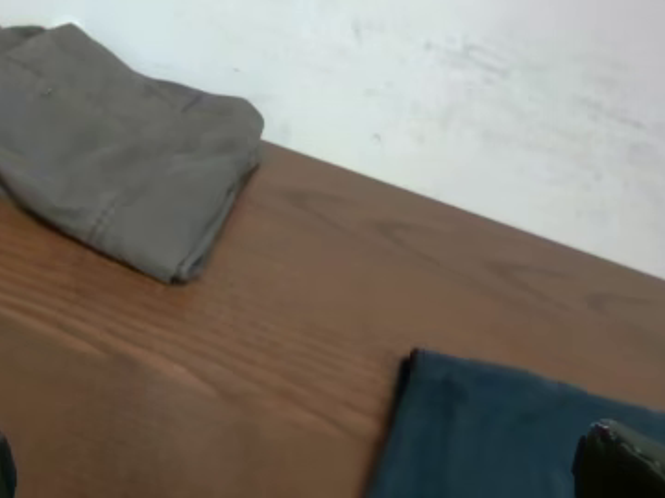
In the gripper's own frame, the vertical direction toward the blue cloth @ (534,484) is down.
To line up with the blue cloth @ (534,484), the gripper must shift right.
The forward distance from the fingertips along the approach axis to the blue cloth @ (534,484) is 165 millimeters.
